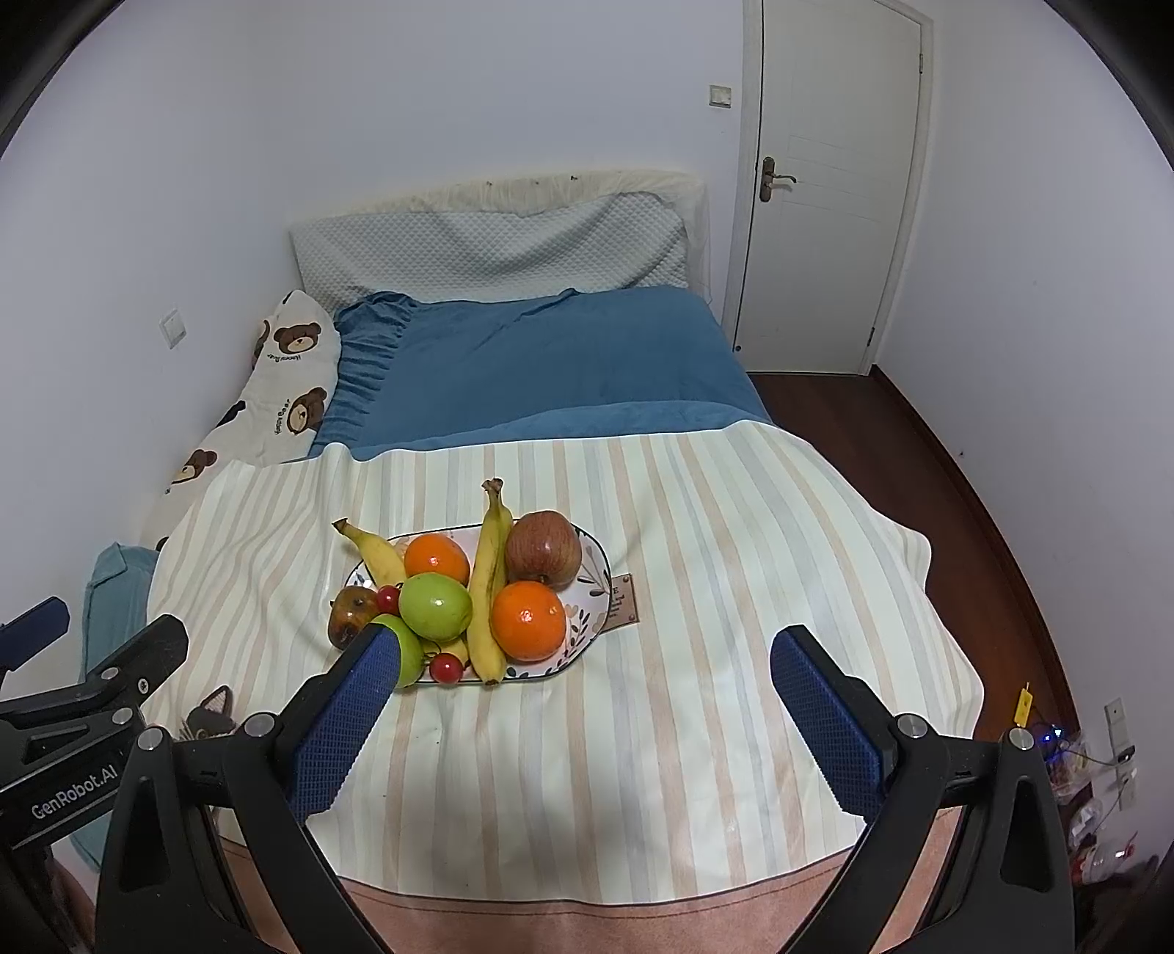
Question: Does the width of the red apple seen at x=544, y=549 exceed 6.4 inches? Answer yes or no.
Answer: no

Question: Which has the lower depth value, the red apple seen at x=544, y=549 or the shut door?
Answer: the red apple

Question: How distant is the oval plate seen at x=591, y=621 from the bruised dark apple seen at x=349, y=613? No need to be exact.
Answer: 8 inches

